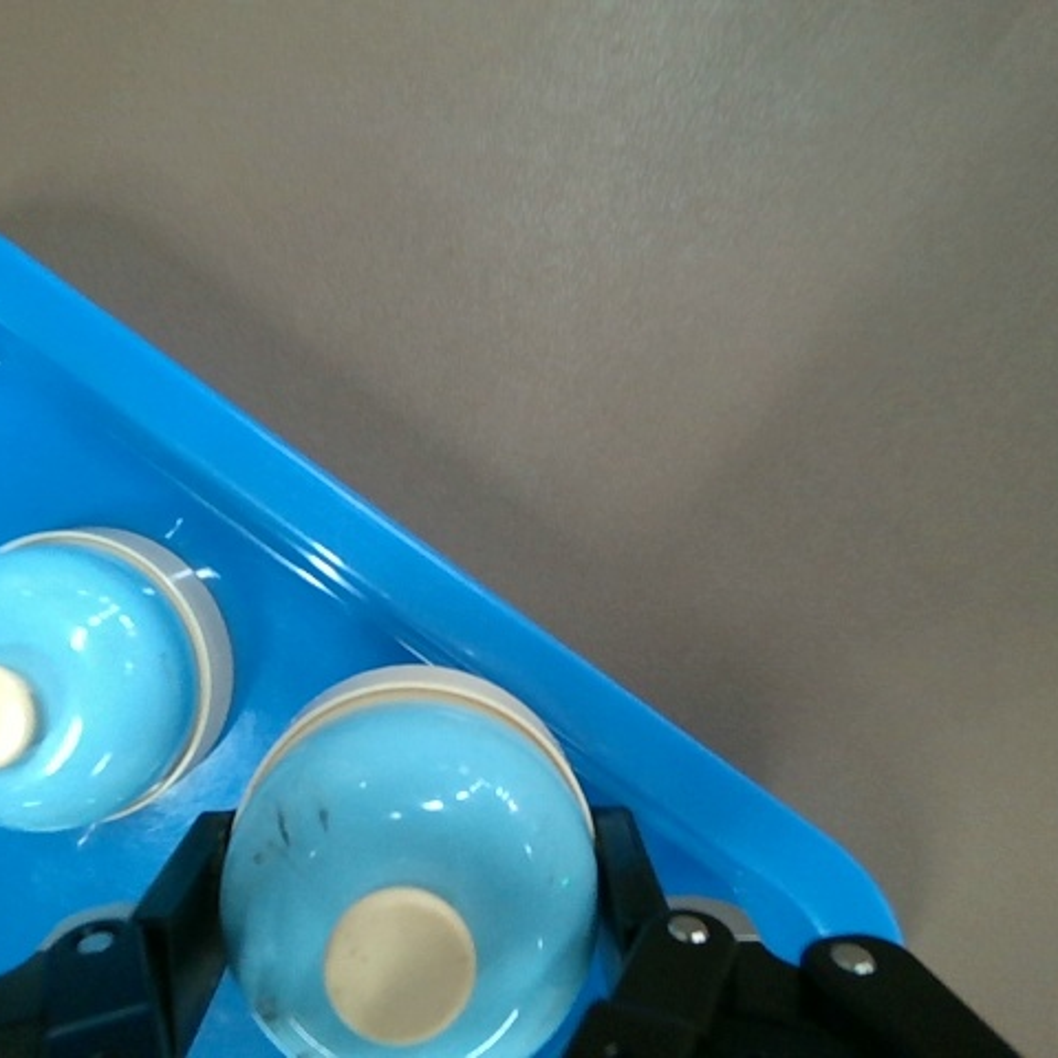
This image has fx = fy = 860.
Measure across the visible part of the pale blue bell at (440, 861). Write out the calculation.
Real span: about 5.4 cm
Endpoints: (225, 861), (596, 861)
Span in pixels = 596 - 225 = 371 px
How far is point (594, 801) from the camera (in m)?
0.18
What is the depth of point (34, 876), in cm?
20.1
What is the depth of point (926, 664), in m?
0.18
